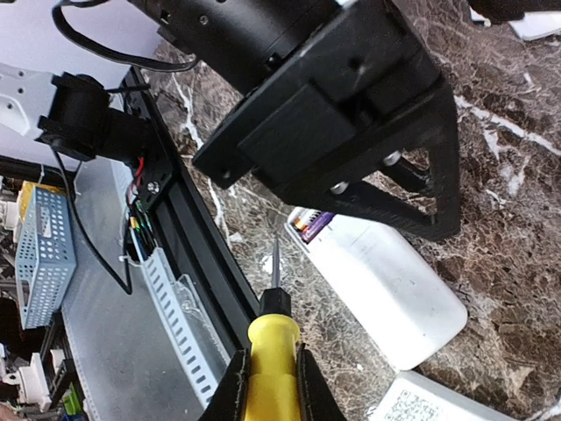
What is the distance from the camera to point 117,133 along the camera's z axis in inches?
12.27

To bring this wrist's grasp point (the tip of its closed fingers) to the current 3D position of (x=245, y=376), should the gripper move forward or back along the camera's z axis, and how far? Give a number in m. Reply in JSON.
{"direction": "back", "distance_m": 0.019}

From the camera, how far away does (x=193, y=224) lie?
0.290 metres

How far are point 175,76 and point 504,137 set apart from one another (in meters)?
0.373

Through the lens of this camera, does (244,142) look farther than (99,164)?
No

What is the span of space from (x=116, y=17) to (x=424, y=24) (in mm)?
460

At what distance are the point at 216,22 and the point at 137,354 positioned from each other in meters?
0.380

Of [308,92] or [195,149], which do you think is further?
[195,149]

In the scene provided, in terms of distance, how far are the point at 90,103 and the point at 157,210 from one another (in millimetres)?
145

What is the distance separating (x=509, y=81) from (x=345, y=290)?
0.580ft

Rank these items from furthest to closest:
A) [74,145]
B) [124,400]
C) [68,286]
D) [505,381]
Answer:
[68,286] → [124,400] → [74,145] → [505,381]

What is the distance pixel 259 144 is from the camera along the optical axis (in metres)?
0.070

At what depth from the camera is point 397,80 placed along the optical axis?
0.191 feet

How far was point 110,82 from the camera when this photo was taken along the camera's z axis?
467mm

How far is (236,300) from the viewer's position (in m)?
0.247

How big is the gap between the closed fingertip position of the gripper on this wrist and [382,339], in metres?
0.093

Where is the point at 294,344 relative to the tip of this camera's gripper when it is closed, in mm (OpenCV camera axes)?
(7, -7, 1)

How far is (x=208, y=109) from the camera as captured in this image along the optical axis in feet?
1.006

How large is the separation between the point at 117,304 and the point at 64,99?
27.1 centimetres

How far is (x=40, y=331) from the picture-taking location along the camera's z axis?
59.7cm

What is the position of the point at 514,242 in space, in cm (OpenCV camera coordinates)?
(14.0, 1.8, 13.5)

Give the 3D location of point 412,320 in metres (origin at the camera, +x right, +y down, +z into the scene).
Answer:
(0.078, 0.061, 0.148)

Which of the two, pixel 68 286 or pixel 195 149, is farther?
pixel 68 286

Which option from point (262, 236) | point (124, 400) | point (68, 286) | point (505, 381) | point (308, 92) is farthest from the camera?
point (68, 286)

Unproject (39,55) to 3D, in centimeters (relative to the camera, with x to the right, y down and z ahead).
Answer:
(-39.1, -26.0, 35.0)

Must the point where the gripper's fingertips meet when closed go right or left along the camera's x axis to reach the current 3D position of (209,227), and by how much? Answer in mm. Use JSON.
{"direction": "left", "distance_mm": 59}

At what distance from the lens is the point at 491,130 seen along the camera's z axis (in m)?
0.149
